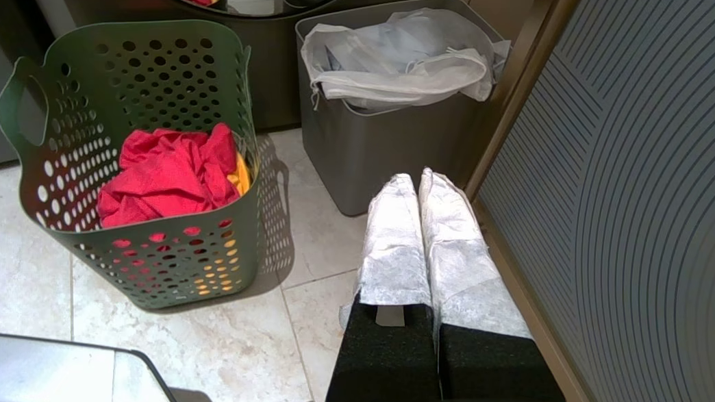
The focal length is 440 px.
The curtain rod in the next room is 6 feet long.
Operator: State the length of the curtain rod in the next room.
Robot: The curtain rod is 6 feet long.
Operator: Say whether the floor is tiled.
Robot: Yes, it's tiled.
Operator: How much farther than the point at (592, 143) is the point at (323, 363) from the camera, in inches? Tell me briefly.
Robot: 7.7 inches farther.
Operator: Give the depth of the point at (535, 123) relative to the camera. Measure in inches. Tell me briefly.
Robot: Looks like 24.8 inches.
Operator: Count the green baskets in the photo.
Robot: There is one green basket.
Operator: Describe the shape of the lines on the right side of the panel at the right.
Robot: Curved, like nested arches
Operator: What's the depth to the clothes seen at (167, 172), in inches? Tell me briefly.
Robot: About 26.4 inches from the camera.
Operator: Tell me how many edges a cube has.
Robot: A cube has twelve edges.
